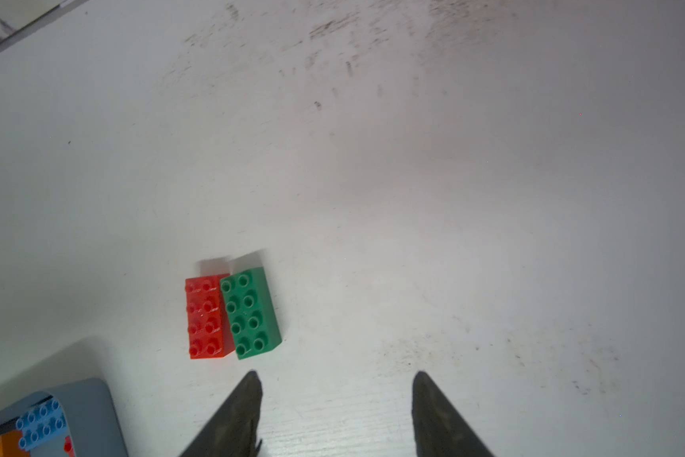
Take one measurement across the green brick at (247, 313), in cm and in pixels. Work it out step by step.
Actual size ≈ 3.7 cm
Opposite edges: (228, 318), (272, 307)
Size in the image = √((272 - 228)² + (318 - 307)²) = 45 px
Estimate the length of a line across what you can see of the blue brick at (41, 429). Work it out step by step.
Actual size ≈ 3.3 cm
Opposite edges: (31, 409), (47, 441)
Size in the image = √((47 - 31)² + (441 - 409)²) = 36 px
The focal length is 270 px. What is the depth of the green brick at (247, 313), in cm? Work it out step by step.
Depth = focal length · actual size / size in the image = 270 · 3.7 / 45 = 22.2 cm
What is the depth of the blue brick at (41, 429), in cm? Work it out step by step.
Depth = focal length · actual size / size in the image = 270 · 3.3 / 36 = 24.8 cm
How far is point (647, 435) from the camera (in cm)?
17.4
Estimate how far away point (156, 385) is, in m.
0.252
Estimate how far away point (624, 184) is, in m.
0.185
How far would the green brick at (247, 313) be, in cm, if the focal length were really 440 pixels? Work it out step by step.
Depth = focal length · actual size / size in the image = 440 · 3.7 / 45 = 36.2 cm
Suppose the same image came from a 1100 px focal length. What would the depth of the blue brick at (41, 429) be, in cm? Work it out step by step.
Depth = focal length · actual size / size in the image = 1100 · 3.3 / 36 = 100.8 cm
